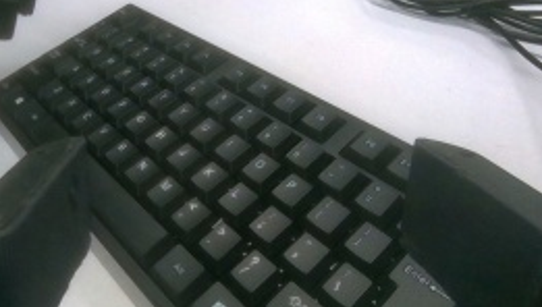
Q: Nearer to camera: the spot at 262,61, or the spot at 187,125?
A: spot at 187,125
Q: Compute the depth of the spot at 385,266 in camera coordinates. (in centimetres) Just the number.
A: 17.5
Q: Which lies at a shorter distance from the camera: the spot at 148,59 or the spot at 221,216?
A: spot at 221,216
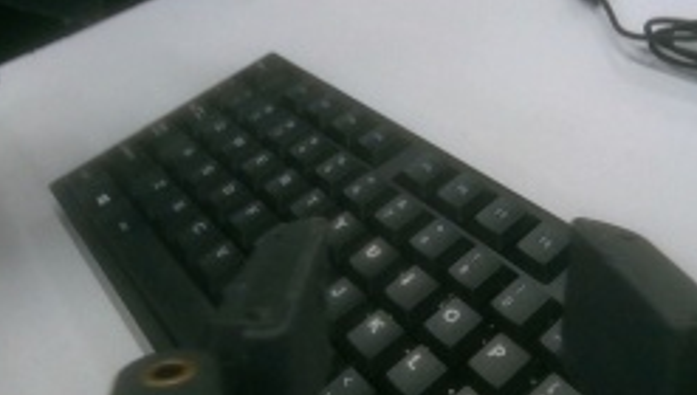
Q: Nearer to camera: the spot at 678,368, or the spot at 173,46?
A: spot at 678,368
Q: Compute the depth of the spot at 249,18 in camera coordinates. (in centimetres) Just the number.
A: 40.6
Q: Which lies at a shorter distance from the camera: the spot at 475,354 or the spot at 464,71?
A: spot at 475,354
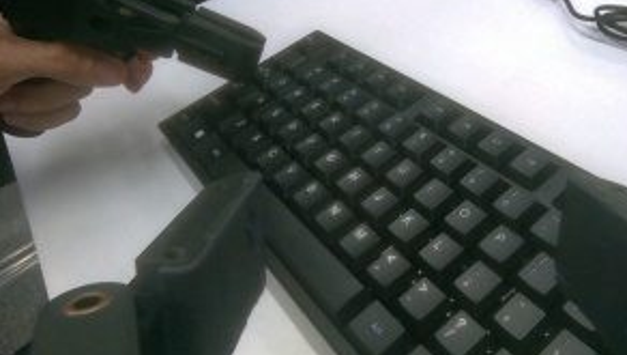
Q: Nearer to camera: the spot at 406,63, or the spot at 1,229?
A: spot at 406,63
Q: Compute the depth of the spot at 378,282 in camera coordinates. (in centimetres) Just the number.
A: 17.9
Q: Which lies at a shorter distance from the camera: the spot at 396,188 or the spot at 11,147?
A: spot at 396,188
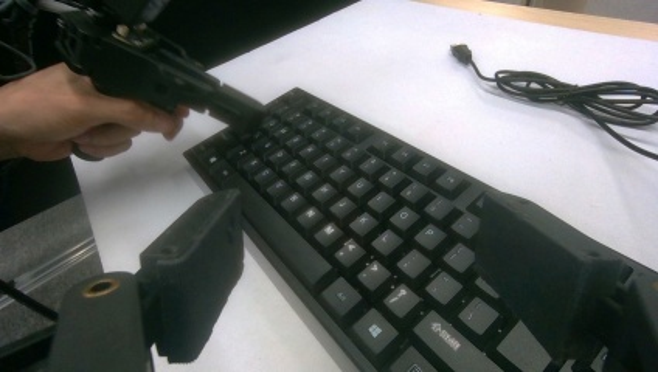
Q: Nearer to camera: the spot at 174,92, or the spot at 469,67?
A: spot at 174,92
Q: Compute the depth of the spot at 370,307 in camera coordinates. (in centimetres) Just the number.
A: 16.6
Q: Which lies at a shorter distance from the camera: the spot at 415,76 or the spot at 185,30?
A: spot at 415,76
